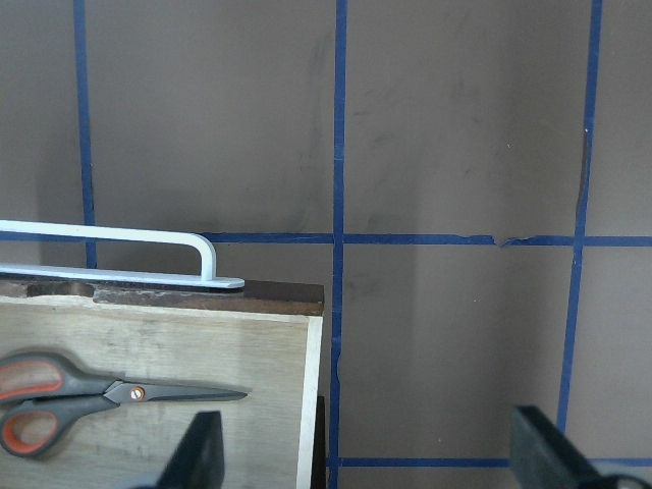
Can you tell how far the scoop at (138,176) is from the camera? Not found
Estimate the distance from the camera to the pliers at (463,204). Not found
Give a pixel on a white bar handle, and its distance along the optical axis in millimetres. (113,233), 309 millimetres
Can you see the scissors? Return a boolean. True
